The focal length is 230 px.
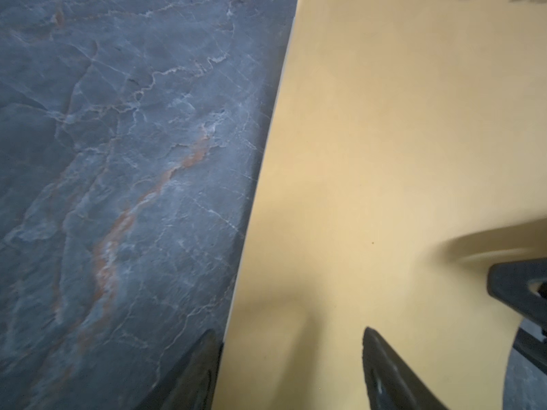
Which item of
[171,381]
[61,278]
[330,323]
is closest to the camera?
[171,381]

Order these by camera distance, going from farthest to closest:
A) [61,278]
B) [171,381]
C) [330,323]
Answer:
[330,323]
[61,278]
[171,381]

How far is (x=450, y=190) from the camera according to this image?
0.126 metres

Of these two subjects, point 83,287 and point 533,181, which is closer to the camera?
point 83,287

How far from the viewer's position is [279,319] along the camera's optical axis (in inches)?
4.40

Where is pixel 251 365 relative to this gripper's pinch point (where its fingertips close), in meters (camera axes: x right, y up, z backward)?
(-0.018, -0.016, -0.008)

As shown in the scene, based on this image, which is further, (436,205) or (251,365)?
(436,205)

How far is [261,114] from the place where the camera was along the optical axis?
0.484 ft

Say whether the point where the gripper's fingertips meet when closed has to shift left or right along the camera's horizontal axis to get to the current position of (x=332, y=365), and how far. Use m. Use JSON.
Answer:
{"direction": "right", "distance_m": 0.022}

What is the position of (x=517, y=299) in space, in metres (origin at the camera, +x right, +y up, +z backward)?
(0.122, -0.044, -0.104)

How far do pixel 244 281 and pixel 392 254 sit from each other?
0.083m

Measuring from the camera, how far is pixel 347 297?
0.123 meters

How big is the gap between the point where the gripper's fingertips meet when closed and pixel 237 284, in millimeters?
34

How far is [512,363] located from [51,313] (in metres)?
0.277

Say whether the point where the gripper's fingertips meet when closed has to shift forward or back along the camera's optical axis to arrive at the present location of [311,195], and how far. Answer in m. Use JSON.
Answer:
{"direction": "forward", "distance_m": 0.037}

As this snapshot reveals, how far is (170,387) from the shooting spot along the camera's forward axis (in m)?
0.066

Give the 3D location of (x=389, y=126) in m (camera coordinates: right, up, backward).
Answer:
(0.070, 0.044, -0.132)

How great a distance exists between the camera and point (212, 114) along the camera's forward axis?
0.137 metres

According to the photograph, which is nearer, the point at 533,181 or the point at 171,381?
the point at 171,381

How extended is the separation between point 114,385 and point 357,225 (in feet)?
0.400

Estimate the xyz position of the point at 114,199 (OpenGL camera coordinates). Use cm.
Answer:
(-6.9, 0.2, -10.6)

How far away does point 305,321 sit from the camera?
0.115 m

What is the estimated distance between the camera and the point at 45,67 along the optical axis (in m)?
0.113

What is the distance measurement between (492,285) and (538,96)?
0.107 m

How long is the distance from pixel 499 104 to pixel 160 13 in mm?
209

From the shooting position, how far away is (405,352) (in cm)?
12.5

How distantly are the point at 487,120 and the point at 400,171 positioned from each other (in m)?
0.060
